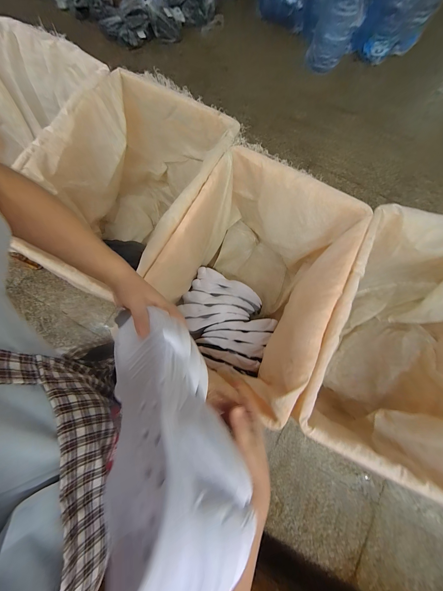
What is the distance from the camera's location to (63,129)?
26.33 inches

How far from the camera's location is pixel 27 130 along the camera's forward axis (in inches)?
35.15

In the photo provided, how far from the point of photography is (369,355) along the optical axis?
33.86 inches

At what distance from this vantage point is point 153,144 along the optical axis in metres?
0.879

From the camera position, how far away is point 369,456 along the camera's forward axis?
462 millimetres

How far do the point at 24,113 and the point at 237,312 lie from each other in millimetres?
1122

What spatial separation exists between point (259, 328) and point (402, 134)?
2.173 m

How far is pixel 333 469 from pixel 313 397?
109.9cm

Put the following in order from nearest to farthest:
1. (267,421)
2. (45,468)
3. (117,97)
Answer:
(45,468) < (267,421) < (117,97)

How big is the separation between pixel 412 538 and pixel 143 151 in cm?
234.9

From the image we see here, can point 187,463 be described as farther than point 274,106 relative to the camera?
No

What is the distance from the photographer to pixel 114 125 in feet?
2.395

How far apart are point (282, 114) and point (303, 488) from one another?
101.17 inches

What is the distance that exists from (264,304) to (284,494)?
3.612 feet

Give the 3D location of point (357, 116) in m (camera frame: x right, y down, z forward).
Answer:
(1.097, -1.435, 1.759)

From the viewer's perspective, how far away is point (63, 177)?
2.298ft

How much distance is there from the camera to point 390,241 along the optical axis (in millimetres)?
656

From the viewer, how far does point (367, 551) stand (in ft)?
3.535

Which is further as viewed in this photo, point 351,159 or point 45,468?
point 351,159

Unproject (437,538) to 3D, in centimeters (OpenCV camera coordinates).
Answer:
(114.1, 128.5, 107.1)

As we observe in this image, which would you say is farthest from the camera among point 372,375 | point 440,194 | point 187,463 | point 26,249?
point 440,194

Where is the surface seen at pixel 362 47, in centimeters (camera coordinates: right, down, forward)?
(115.7, -202.2, 180.5)

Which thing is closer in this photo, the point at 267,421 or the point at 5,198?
the point at 5,198
